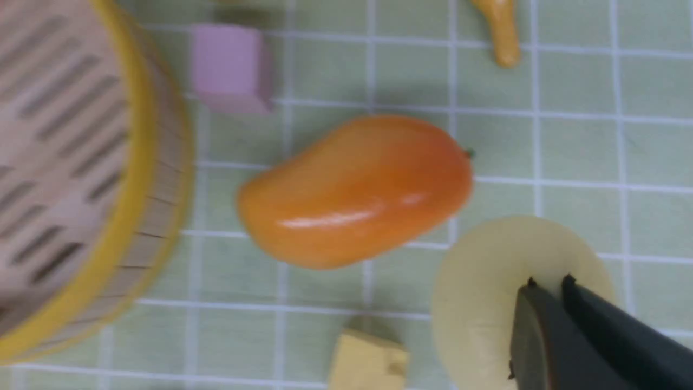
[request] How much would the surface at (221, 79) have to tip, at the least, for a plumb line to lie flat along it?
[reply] 88°
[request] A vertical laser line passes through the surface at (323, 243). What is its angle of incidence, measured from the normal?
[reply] 34°
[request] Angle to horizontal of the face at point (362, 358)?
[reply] 1°
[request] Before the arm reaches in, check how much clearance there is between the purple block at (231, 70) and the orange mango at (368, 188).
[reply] 40 millimetres
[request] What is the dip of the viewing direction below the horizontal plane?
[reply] 82°
